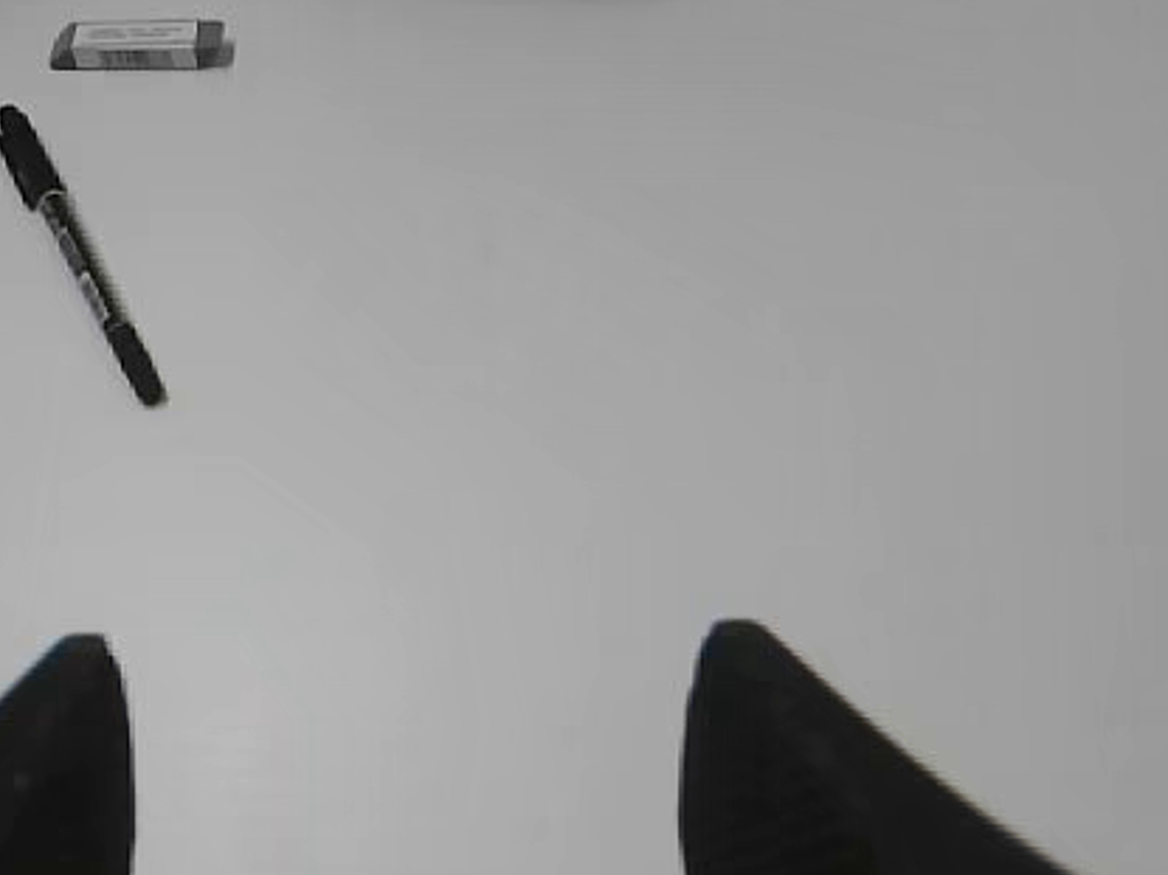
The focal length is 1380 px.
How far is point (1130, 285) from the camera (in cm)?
42.1
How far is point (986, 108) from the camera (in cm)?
46.6
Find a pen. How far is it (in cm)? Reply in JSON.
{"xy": [80, 257], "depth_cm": 43.9}
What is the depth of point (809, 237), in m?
0.439
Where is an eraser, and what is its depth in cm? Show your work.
Location: (142, 40)
Edge pixels: (54, 43), (229, 43)
Size in pixels = 229 − 54 = 175 px
True size ≈ 6.3 cm
Distance from the camera = focal length × true size / size in pixels = 1380 × 6.3 / 175 = 49.7 cm
